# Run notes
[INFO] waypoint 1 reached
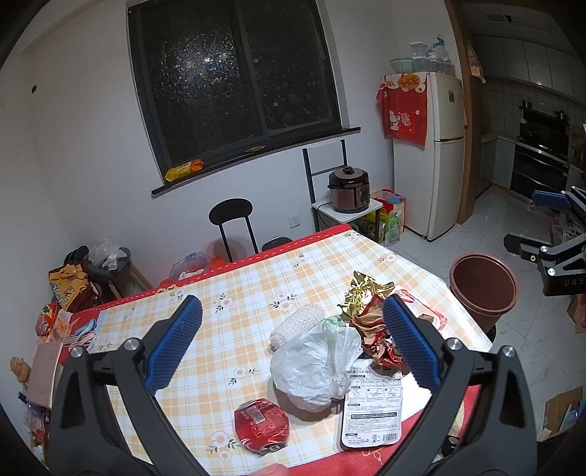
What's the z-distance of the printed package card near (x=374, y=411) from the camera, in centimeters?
27.7 cm.
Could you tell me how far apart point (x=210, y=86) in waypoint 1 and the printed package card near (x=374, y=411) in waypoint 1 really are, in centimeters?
About 168.8 cm.
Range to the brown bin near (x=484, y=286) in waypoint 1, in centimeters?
It's 57.2 cm away.
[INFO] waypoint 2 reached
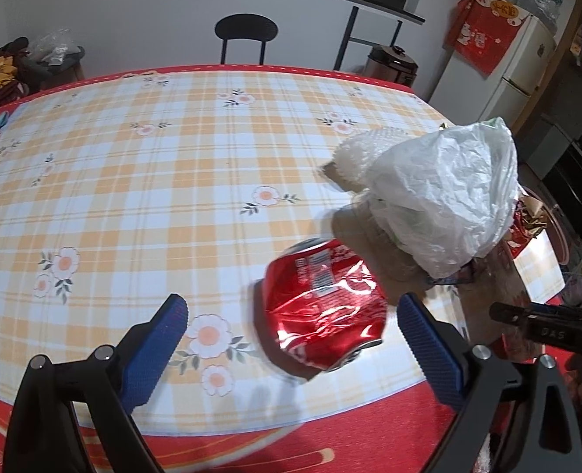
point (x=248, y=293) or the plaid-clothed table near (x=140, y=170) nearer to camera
It's point (x=248, y=293).
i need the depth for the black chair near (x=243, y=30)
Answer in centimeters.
Estimated at 80.5 cm.
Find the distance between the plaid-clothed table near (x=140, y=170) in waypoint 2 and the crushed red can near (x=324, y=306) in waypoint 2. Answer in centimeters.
26.7 cm or so.
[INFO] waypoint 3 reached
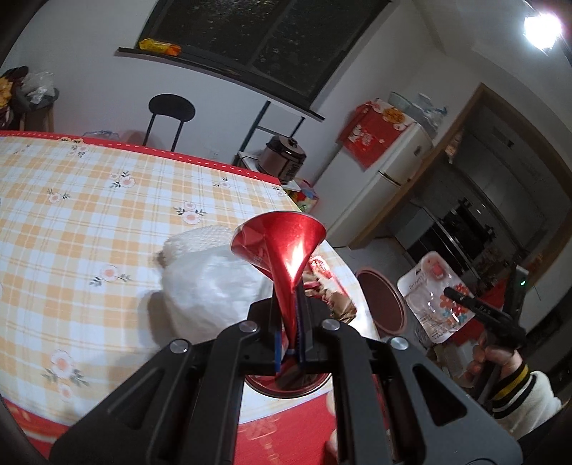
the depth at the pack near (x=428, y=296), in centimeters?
33.3 cm, roughly.
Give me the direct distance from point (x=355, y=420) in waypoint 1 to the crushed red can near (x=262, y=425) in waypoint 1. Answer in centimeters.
Around 15.9 cm.
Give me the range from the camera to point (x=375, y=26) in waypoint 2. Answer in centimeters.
Its depth is about 116.9 cm.
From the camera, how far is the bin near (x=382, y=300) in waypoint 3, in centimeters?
The camera is 73.9 cm from the bin near (x=382, y=300) in waypoint 3.
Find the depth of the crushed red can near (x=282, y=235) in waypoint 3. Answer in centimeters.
9.3 cm.
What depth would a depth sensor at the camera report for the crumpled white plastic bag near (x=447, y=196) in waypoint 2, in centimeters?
I'd say 18.4 cm.
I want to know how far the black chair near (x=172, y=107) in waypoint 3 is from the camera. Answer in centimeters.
It's about 82.6 cm away.
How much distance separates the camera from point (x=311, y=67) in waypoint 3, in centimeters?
Approximately 137.8 cm.
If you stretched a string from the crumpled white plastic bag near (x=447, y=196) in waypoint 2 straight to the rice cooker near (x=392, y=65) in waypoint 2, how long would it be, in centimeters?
125.4 cm or so.
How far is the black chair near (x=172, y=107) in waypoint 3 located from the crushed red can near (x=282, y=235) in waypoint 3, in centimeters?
Just about 108.1 cm.
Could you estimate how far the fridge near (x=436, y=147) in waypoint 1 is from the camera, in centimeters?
Around 127.6 cm.
